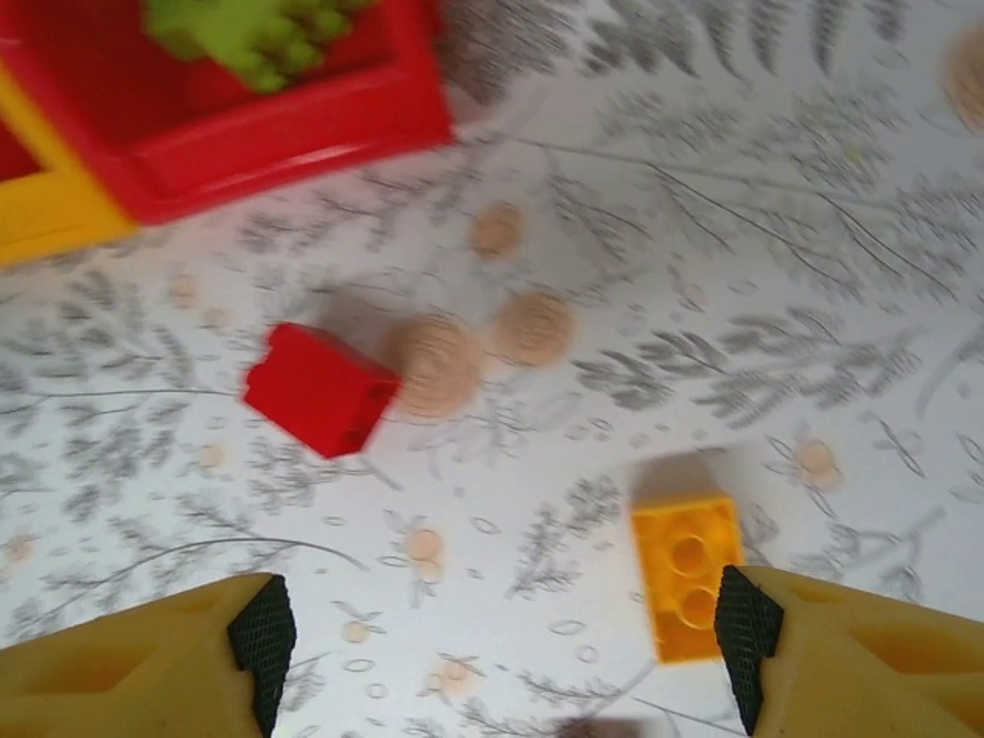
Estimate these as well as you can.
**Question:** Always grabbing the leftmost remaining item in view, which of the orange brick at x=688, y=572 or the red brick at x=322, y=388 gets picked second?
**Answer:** the orange brick

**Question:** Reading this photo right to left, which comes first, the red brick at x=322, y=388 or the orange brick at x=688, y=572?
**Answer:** the orange brick

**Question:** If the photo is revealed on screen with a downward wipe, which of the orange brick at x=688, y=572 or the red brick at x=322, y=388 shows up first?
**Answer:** the red brick

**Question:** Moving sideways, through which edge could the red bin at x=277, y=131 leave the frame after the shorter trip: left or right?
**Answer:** left

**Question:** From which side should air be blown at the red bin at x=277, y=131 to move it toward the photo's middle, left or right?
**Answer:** left

